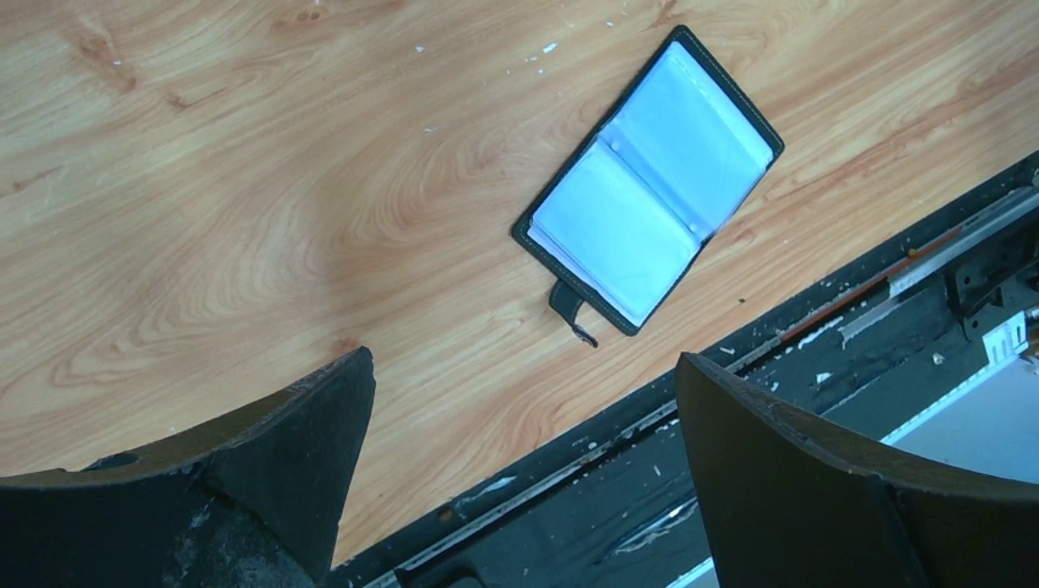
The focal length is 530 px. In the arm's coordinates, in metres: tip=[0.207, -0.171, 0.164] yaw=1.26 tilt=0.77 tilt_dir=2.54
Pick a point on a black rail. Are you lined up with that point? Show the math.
Black rail: at (846, 371)
Spot straight below the gripper: (451, 286)
Offset right in the image ≈ 0.296 m
Offset up in the image ≈ -0.074 m
Image right, in the arm's axes = (cos(yaw), sin(yaw)) = (cos(1.26), sin(1.26)) = (0.306, 0.952)
Image up, in the arm's axes = (-sin(yaw), cos(yaw)) = (-0.952, 0.306)
Move = offset right * image right + offset up * image up = 0.296 * (0.306, 0.952) + (-0.074) * (-0.952, 0.306) = (0.161, 0.259) m
Target = tip + move = (0.207, -0.171) + (0.161, 0.259) = (0.368, 0.088) m
Length of the move = sqrt(0.161^2 + 0.259^2) = 0.305 m
Lined up (within 0.02 m)? 0.305 >= 0.02, so no
